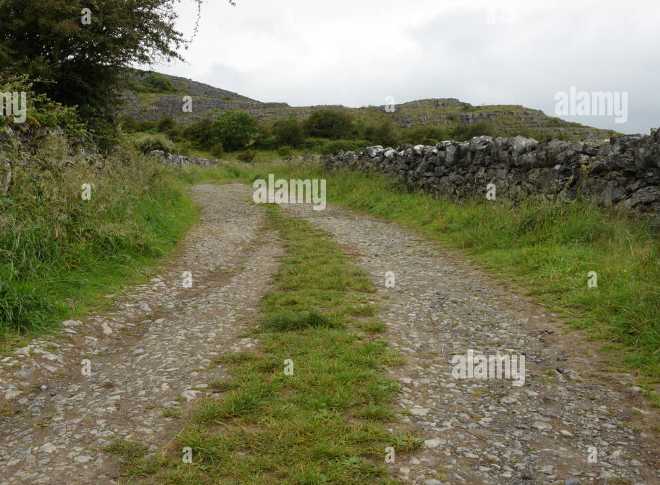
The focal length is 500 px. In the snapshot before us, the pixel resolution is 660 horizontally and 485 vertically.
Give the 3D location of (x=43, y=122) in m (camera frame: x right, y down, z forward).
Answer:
(-5.53, -2.32, 9.06)

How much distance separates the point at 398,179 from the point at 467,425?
1299 centimetres

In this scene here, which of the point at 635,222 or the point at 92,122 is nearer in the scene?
the point at 635,222

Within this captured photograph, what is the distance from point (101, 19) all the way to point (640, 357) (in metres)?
12.6

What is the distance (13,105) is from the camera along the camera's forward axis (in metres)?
8.22

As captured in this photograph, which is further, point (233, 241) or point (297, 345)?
point (233, 241)

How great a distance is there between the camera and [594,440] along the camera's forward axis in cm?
341

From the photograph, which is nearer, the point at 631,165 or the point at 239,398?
the point at 239,398

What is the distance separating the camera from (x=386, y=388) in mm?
3968

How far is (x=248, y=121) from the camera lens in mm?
44334

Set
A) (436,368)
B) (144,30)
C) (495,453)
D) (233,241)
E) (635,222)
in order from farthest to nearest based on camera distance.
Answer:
(144,30) > (233,241) > (635,222) > (436,368) > (495,453)

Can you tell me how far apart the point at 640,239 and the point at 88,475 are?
25.0ft

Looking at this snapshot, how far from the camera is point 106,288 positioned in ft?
21.3

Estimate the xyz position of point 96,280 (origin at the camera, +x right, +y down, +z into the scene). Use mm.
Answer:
(-3218, 521, 6592)

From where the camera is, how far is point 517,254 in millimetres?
8263

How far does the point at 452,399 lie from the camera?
393 cm

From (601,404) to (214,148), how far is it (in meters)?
40.6

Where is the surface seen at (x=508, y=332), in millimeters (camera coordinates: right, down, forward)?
(1866, 940, 5436)

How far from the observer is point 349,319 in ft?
18.4

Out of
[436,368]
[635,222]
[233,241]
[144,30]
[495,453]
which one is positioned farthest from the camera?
[144,30]

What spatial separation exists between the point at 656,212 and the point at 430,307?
4.30 metres

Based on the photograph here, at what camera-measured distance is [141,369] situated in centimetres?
442

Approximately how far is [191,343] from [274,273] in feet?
9.28
